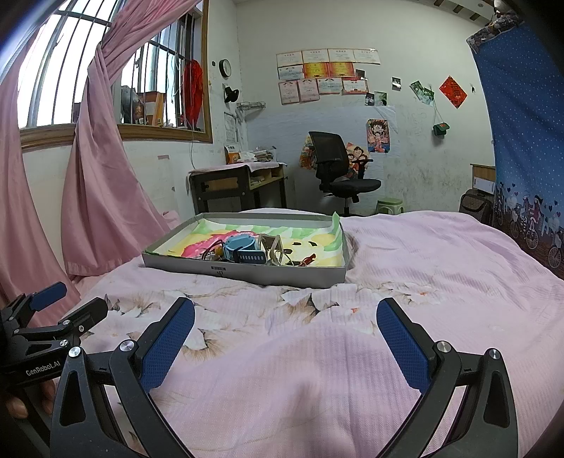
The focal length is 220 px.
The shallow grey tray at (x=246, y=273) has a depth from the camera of 300 mm.
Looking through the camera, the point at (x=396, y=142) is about 1918 mm away.
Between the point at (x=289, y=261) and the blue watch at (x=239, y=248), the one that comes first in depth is the blue watch at (x=239, y=248).
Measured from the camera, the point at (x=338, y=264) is 342 mm away.
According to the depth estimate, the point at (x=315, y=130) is 2061 mm from the camera.
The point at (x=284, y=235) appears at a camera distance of 478 mm.
